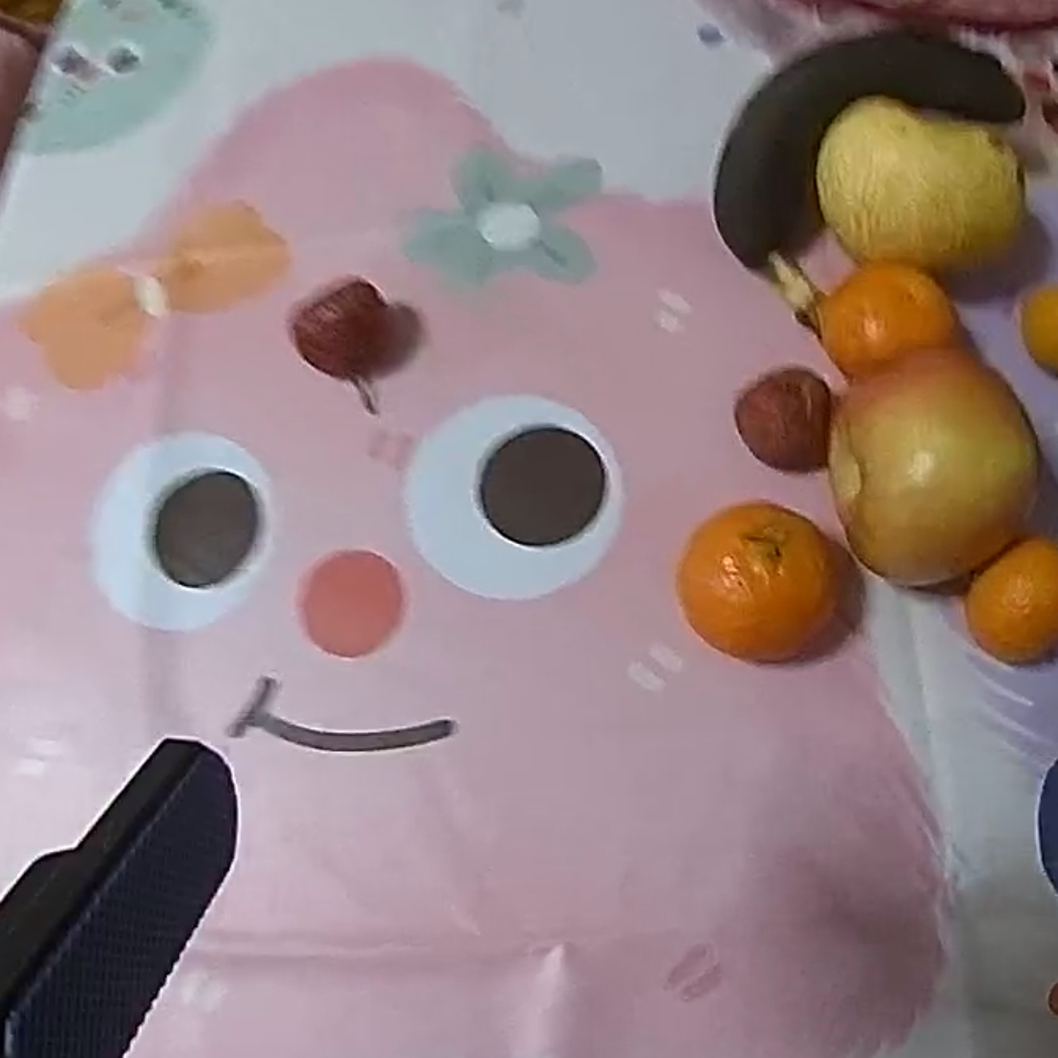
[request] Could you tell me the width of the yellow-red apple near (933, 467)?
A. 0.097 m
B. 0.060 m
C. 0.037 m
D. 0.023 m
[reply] B
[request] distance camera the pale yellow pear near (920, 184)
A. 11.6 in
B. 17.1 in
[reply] A
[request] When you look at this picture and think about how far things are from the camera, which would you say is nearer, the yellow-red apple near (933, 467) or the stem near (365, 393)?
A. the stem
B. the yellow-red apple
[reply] B
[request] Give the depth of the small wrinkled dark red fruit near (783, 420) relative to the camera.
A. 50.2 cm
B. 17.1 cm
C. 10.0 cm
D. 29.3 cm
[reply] D
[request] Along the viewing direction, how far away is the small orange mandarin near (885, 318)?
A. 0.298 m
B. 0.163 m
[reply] A
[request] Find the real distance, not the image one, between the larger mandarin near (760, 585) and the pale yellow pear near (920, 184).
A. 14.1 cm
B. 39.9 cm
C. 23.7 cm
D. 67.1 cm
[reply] A
